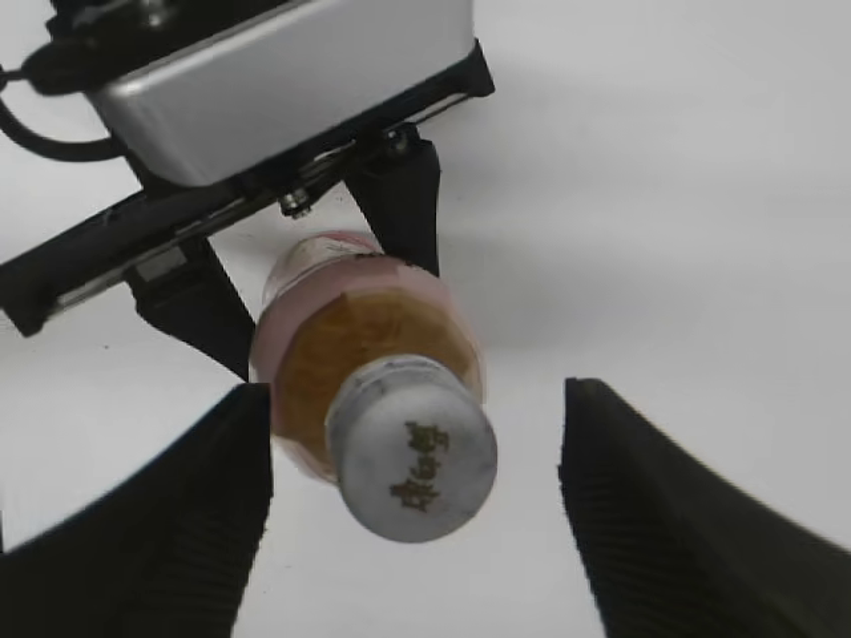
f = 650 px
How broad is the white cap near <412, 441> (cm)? 2.8 cm
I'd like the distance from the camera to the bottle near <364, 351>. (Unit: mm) 146 mm
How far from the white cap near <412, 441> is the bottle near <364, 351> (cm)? 3.8 cm
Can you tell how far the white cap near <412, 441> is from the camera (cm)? 11.2 cm
